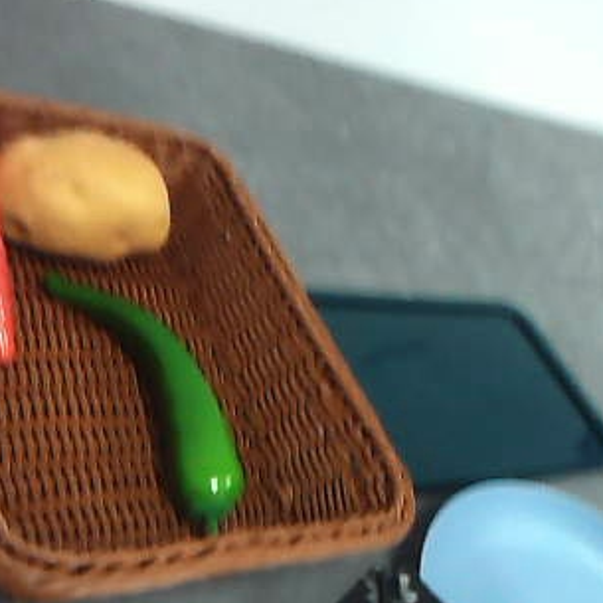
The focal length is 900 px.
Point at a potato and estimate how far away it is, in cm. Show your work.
Position in the image: (84, 192)
Edge pixels: (83, 129), (83, 258)
Size in pixels = 258 - 129 = 129 px
Actual size ≈ 6.3 cm
Depth = focal length × actual size / size in pixels = 900 × 6.3 / 129 = 44.0 cm
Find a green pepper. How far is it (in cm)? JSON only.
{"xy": [206, 465], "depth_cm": 38.7}
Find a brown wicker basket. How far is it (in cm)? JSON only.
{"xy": [44, 443], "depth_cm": 39.1}
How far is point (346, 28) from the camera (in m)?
0.85
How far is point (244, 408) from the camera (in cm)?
46.3
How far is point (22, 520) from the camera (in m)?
0.36
